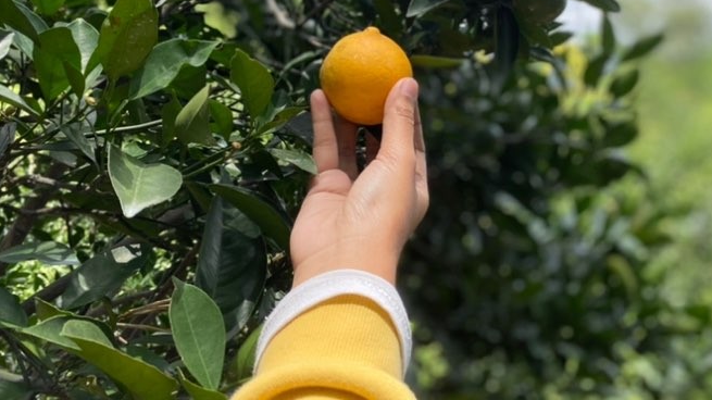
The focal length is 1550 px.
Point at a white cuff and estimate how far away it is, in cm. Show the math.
Pixel: (338, 289)
Opposite edges: (274, 308), (401, 303)
Apparent span = sqrt((401 - 274)^2 + (308 - 303)^2) = 127 px
Actual span: about 8.4 cm
Depth = focal length * actual span / apparent span = 1550 * 8.4 / 127 = 102.5 cm
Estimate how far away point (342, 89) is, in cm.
111.2
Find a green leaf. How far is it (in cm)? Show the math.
Pixel: (232, 263)
Opposite edges: (223, 199), (238, 330)
Apparent span = sqrt((238 - 223)^2 + (330 - 199)^2) = 132 px
Actual span: about 9.4 cm
Depth = focal length * actual span / apparent span = 1550 * 9.4 / 132 = 110.4 cm
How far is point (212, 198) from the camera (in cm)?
109.1
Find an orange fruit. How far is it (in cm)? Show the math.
Pixel: (363, 75)
Opposite edges: (344, 117), (382, 34)
Apparent span = sqrt((382 - 344)^2 + (117 - 34)^2) = 91 px
Actual span: about 6.6 cm
Depth = focal length * actual span / apparent span = 1550 * 6.6 / 91 = 112.4 cm
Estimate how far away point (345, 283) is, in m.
1.016
